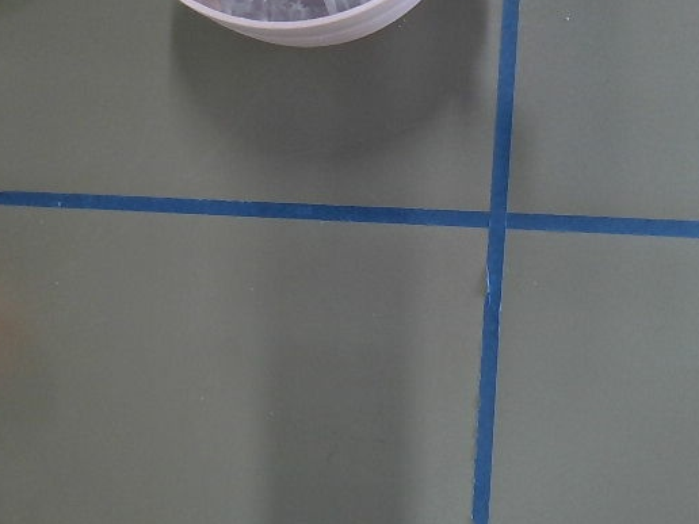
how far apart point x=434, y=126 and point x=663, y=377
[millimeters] I'd say 204 mm.
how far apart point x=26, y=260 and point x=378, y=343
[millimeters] I'd say 247 mm.
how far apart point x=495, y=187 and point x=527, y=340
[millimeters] I'd say 96 mm.
